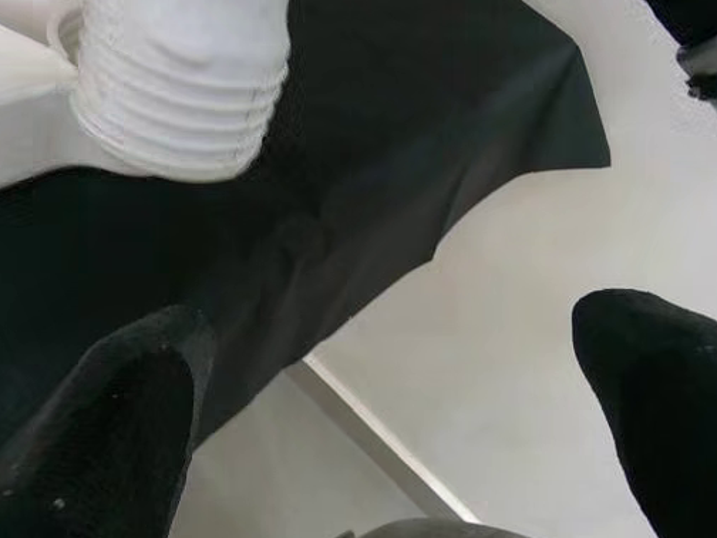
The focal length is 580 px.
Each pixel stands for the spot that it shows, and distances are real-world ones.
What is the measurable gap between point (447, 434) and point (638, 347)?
2.831 ft

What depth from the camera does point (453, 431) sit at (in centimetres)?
89.3

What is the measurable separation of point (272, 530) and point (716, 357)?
35.51 inches

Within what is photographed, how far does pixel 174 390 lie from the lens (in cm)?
8.2

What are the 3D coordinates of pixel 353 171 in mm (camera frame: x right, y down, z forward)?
(-3, -52, 311)

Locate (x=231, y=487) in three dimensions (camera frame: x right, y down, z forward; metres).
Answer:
(-0.191, 0.327, 0.879)

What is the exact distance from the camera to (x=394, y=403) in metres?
0.93

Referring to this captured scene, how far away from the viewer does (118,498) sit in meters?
0.07

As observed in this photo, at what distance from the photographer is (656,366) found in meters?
0.08

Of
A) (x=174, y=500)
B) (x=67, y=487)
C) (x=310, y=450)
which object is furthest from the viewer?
(x=310, y=450)

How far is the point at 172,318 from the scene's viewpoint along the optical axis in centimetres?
8.9

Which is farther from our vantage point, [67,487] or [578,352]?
[578,352]

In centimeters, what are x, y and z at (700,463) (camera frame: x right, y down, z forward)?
(4.1, 2.3, 7.0)

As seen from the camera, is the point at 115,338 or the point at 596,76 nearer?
the point at 115,338

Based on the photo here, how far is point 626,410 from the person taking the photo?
83 mm

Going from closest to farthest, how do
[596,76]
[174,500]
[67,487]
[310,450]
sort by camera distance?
[67,487]
[174,500]
[596,76]
[310,450]

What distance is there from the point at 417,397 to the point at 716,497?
0.84m

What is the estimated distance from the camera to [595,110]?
526 millimetres

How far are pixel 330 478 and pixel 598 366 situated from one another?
0.91m

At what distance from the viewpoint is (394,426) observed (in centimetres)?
96.1

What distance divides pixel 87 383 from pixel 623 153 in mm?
565

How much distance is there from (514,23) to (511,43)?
0.119 feet

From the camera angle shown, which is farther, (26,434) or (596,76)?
(596,76)
